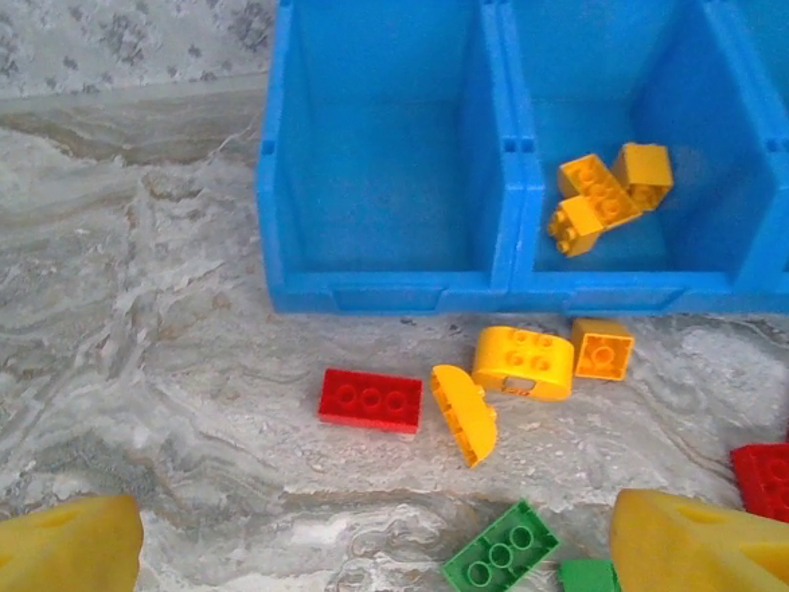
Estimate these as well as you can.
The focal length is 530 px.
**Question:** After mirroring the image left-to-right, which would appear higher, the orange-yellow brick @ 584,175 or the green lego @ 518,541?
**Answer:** the orange-yellow brick

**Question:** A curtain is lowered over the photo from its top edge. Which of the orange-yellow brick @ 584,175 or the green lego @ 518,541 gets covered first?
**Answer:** the orange-yellow brick

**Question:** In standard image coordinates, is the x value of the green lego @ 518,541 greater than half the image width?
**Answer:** yes

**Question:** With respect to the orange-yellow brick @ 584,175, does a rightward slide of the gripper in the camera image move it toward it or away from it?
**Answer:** toward it

